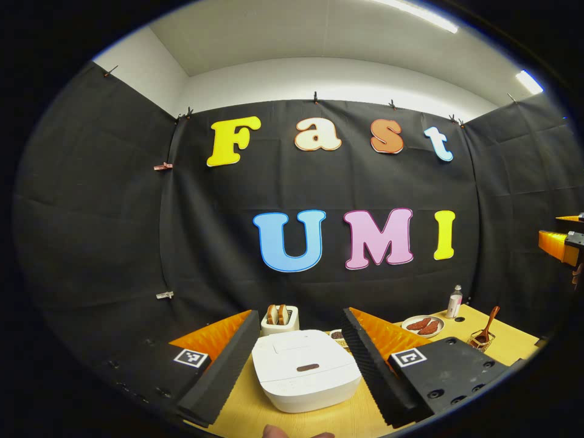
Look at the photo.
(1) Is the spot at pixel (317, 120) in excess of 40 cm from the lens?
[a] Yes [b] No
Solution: [a]
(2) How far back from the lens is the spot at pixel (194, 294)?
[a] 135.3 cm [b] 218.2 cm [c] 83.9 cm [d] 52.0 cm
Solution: [c]
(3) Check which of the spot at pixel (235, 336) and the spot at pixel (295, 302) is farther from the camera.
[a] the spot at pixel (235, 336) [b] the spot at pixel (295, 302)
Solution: [b]
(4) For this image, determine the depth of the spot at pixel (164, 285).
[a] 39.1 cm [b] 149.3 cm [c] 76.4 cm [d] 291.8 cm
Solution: [c]
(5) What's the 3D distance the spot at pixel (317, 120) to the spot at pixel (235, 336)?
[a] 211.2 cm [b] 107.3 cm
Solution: [b]
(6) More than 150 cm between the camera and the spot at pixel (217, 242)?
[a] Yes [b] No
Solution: [b]
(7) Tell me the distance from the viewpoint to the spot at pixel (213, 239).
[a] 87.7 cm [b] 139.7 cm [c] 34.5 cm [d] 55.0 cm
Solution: [a]
